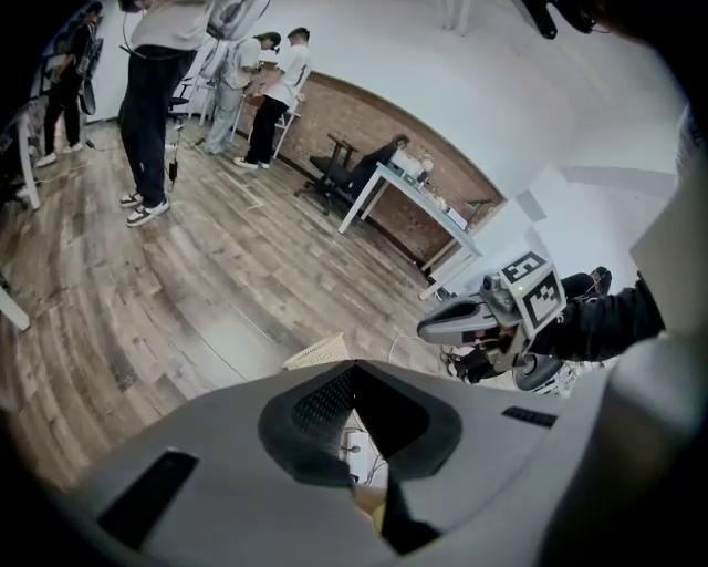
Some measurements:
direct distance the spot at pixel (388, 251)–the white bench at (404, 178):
0.94 m
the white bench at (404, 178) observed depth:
1.23 m
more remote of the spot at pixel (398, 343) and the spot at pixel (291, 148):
The spot at pixel (291, 148)
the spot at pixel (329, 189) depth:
1.75 m
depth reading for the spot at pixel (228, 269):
0.75 m
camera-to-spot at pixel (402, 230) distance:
2.16 m
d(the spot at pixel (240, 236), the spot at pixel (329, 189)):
1.19 m
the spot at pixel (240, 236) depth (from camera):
0.92 m
